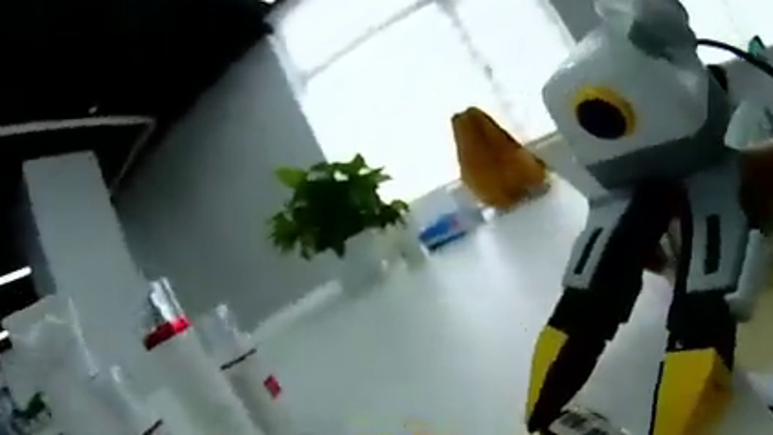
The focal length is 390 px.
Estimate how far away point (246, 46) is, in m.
2.493
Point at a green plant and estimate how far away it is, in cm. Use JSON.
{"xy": [335, 204], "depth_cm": 96.6}
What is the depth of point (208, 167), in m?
2.832
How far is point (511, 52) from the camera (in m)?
2.041
